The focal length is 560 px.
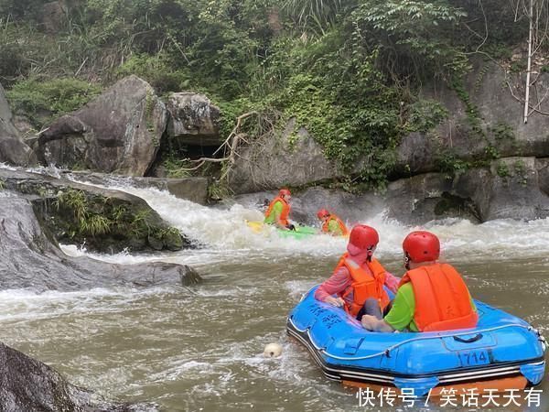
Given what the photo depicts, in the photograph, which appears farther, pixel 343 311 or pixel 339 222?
pixel 339 222

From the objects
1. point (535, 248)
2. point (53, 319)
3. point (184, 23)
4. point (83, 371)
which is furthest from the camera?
point (184, 23)

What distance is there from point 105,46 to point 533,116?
38.3 feet

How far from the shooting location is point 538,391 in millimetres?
3414

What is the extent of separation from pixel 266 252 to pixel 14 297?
3.89 meters

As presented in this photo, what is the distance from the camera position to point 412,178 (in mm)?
11672

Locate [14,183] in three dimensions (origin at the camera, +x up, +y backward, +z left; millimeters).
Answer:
(351, -8781, 4078)

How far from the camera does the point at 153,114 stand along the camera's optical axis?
12.4 meters

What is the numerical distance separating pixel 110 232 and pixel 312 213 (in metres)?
4.28

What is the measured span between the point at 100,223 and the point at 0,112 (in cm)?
472

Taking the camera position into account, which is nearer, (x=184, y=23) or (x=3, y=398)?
(x=3, y=398)

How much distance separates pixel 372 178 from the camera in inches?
455

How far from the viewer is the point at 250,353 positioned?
4.24 metres

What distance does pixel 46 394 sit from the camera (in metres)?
2.64

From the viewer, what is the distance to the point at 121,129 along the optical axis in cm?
1238

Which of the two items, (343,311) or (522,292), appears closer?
(343,311)

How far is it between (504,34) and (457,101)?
6.43ft

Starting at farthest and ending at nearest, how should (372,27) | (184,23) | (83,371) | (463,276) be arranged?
(184,23) → (372,27) → (463,276) → (83,371)

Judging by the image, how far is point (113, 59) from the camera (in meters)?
16.0

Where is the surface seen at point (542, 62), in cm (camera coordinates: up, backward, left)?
(300, -1174, -561)

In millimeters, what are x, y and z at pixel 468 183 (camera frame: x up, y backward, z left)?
(456, -11406, -3938)

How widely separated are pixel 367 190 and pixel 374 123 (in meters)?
1.42

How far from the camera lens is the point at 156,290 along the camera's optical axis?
20.4 feet
